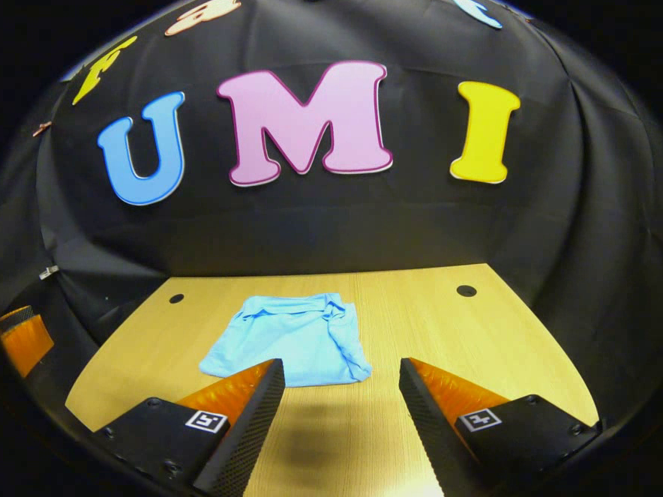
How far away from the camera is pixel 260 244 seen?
60.4 centimetres

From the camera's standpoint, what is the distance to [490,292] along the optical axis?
48.9cm

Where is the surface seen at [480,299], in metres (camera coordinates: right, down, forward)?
(0.345, 0.132, 0.469)

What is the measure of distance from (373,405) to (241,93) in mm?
673

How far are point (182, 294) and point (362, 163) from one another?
2.076 ft

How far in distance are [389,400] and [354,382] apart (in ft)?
0.220

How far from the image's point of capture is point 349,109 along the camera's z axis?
0.406 m

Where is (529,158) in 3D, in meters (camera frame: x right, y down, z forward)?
(0.510, -0.276, 0.424)

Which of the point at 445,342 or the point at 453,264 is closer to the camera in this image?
the point at 445,342

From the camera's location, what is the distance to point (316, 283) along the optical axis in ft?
2.042

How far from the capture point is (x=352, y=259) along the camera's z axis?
639 millimetres

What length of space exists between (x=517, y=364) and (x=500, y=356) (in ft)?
0.135

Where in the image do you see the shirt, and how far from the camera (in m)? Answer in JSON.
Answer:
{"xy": [291, 339], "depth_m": 0.431}

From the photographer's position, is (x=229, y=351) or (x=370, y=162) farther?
(x=370, y=162)

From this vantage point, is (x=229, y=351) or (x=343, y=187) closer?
(x=229, y=351)

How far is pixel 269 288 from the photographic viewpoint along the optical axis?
612 mm

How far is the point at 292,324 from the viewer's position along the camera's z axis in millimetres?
487

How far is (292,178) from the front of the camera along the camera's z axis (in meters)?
0.493
